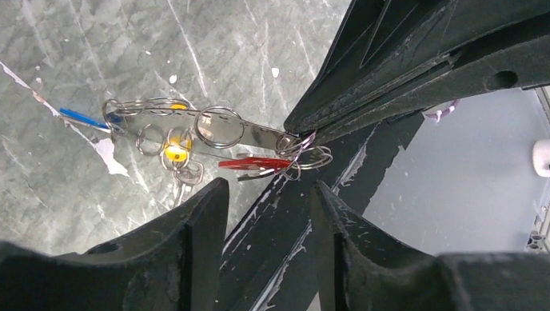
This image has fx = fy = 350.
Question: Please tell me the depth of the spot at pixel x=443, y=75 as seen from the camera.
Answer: 11.8 cm.

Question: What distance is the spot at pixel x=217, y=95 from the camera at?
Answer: 32.0 cm.

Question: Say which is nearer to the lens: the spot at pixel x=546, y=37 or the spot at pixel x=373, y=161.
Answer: The spot at pixel x=546, y=37.

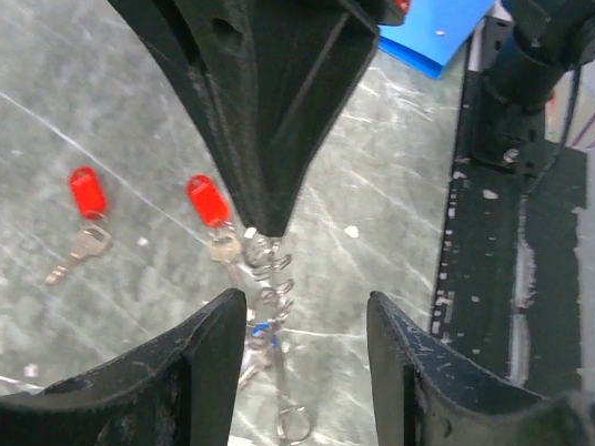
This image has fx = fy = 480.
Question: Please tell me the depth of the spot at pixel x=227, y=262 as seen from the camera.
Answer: 36.2 cm.

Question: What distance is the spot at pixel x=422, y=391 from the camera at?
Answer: 7.3 cm.

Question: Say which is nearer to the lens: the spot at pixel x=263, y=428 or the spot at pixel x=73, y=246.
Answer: The spot at pixel x=263, y=428.

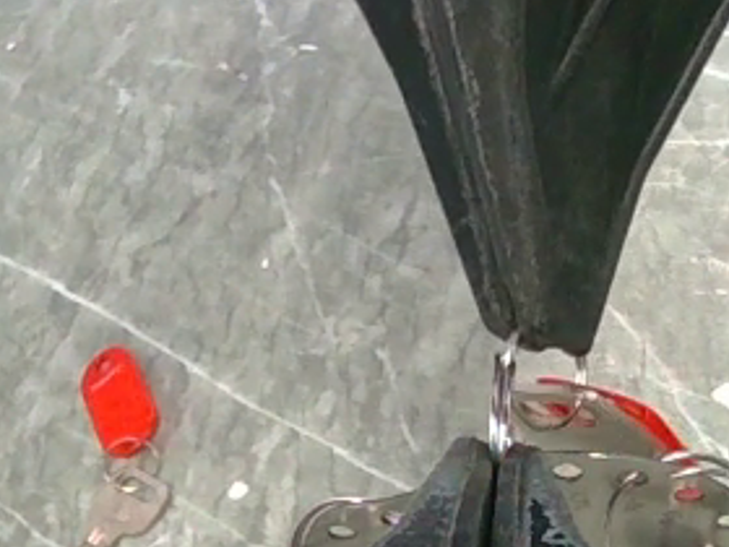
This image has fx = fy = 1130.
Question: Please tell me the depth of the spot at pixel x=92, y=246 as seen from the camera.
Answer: 46.9 cm.

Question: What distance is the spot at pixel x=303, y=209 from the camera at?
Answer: 45.2 cm.

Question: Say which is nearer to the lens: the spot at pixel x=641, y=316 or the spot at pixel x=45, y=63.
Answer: The spot at pixel x=641, y=316.

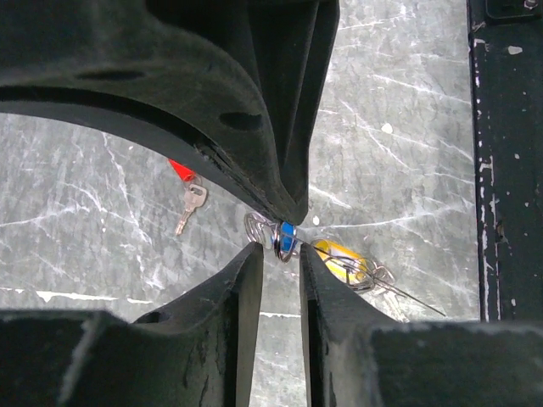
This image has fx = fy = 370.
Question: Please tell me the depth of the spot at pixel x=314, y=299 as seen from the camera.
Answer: 8.7 cm.

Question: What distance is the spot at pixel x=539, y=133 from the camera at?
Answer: 28.7 cm.

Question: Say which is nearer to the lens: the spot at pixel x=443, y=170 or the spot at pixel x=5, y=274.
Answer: The spot at pixel x=443, y=170.

